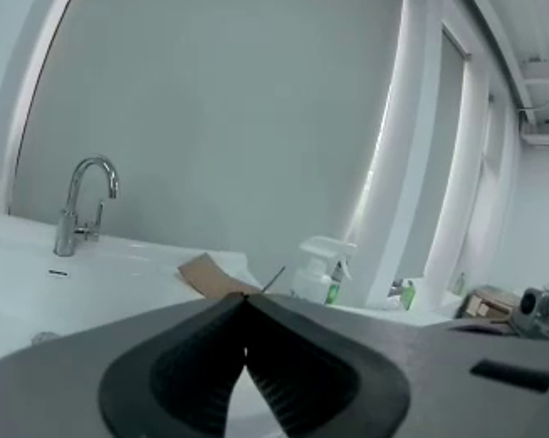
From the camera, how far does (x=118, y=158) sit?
70.3cm

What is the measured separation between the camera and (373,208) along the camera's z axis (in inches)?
54.67

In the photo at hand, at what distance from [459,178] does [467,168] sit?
0.365ft

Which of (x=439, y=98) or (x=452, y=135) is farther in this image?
(x=452, y=135)

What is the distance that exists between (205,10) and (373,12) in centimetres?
101.2

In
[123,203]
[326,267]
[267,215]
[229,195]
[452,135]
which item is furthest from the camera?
[452,135]

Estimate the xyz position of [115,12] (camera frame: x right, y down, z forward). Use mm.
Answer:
(-505, -652, 543)

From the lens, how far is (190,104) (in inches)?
30.50

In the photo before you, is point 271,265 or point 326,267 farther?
point 271,265

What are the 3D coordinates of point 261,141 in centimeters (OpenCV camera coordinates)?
(-5.0, -30.4, 96.3)

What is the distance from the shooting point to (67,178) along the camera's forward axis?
634 millimetres

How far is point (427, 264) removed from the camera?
2.062 meters

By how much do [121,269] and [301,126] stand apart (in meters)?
0.873

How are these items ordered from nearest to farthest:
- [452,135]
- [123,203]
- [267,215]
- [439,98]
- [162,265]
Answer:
1. [162,265]
2. [123,203]
3. [267,215]
4. [439,98]
5. [452,135]

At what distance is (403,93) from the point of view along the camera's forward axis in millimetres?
1275

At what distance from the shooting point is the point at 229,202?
96.4 cm

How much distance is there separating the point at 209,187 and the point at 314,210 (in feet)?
1.799

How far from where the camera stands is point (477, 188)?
8.075 ft

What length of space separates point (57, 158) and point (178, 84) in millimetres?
468

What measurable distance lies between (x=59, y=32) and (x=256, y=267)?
1165 millimetres

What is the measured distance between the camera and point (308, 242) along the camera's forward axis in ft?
1.396

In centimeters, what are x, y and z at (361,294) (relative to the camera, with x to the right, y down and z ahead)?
(48.0, 42.2, 138.5)

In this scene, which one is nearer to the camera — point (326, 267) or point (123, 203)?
point (326, 267)
